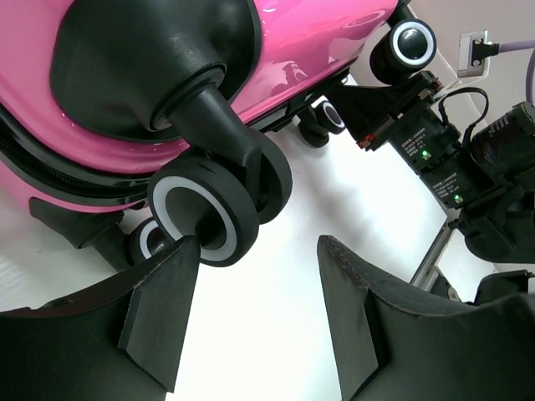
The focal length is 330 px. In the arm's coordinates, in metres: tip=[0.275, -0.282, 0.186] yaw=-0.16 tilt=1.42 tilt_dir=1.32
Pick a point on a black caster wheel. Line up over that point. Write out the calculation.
Black caster wheel: at (204, 213)
Where the gripper would land: (257, 240)
Error right in the image ≈ -0.023 m
Error up in the image ≈ 0.011 m
Image right, in the arm's axes = (cos(yaw), sin(yaw)) = (cos(-0.16), sin(-0.16)) = (0.987, -0.159)
Image up, in the arm's axes = (-sin(yaw), cos(yaw)) = (0.159, 0.987)
Move = error right × image right + error up × image up = -0.023 × (0.987, -0.159) + 0.011 × (0.159, 0.987) = (-0.021, 0.015) m
New position = tip + move = (0.275, -0.282) + (-0.021, 0.015) = (0.254, -0.267) m
Length of the move = √((-0.021)² + 0.015²) = 0.026 m
Lined up to begin with (within 0.02 m)? 0.026 ≥ 0.02, so no
